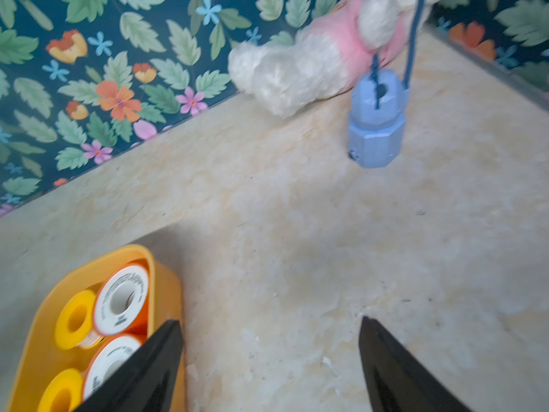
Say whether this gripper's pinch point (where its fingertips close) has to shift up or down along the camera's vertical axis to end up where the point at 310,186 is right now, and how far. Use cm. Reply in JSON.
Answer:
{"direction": "up", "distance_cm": 7.3}

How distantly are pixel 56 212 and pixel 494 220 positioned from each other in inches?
27.77

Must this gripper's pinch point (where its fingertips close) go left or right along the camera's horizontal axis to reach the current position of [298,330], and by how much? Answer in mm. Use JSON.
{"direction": "right", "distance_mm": 28}

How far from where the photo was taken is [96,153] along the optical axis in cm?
49.4

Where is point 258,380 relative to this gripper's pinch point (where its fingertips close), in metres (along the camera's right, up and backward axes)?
(-0.011, -0.107, -0.127)

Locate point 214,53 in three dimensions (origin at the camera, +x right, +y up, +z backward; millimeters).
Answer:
(-113, 269, -424)

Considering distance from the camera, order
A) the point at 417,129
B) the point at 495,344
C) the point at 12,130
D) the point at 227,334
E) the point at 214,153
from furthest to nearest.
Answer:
the point at 12,130 > the point at 214,153 > the point at 417,129 > the point at 227,334 > the point at 495,344

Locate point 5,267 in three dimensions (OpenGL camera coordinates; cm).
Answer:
(-52.7, -11.2, -42.3)

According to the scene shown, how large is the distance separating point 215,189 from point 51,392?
0.270 meters

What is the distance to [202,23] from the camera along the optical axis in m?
0.388

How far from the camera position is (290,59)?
0.292 m

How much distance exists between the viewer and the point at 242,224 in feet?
1.009

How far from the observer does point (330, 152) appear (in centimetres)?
31.8

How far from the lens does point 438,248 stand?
0.232m

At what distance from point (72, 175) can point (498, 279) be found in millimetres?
743

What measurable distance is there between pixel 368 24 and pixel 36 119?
59.3 centimetres

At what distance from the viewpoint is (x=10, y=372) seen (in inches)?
12.21

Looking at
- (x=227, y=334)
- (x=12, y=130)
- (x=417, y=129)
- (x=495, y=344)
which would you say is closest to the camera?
(x=495, y=344)

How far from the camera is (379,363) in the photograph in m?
0.083

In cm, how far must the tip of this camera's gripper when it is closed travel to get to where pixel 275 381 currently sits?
16.1

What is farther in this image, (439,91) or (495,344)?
(439,91)

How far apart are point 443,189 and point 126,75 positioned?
525 millimetres

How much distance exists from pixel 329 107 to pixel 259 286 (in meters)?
0.262

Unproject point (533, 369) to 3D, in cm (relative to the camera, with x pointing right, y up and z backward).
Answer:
(18.7, -11.1, -18.0)

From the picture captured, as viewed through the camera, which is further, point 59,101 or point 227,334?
point 59,101

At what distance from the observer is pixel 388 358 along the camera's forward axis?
7.7cm

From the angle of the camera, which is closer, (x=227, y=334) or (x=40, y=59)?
(x=227, y=334)
